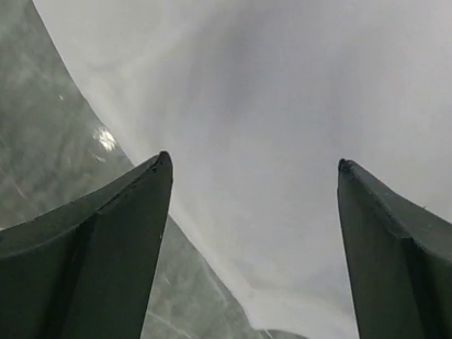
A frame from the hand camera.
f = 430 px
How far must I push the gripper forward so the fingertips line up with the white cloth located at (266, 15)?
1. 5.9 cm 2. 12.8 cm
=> 2
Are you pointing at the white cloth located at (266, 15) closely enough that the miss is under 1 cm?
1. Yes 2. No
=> 2
